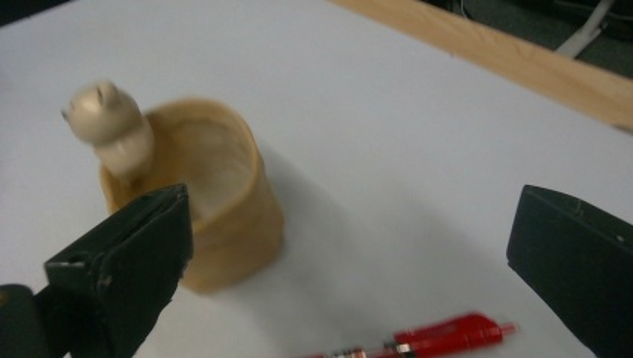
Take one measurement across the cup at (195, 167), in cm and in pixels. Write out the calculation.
True size ≈ 6.5 cm
Edge pixels: (107, 210), (254, 140)
Size in the image = √((254 - 107)² + (210 - 140)²) = 163 px
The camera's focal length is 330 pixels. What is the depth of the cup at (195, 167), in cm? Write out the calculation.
Distance = focal length · true size / size in the image = 330 · 6.5 / 163 = 13.2 cm
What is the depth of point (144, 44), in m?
0.334
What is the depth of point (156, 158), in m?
0.164
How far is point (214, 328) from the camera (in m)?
0.173
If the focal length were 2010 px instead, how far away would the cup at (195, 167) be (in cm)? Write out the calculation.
Distance = focal length · true size / size in the image = 2010 · 6.5 / 163 = 80.2 cm
